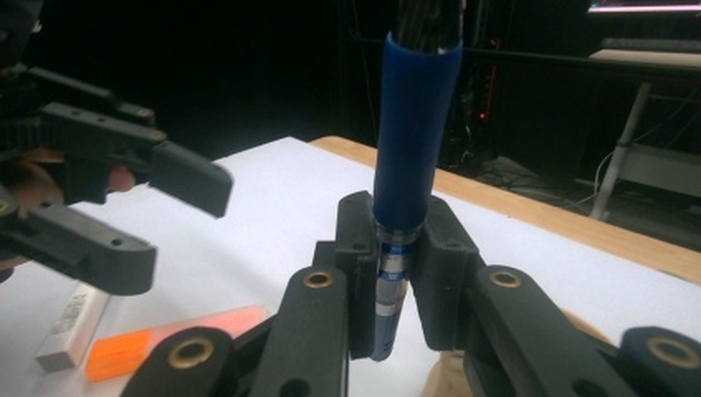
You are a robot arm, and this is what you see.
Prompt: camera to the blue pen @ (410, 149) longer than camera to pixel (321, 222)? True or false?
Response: False

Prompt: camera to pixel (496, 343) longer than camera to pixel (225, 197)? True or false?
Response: False

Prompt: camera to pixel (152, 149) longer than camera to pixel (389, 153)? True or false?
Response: True

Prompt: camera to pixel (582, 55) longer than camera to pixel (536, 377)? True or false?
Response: True

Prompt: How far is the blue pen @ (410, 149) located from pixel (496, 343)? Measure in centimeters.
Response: 4

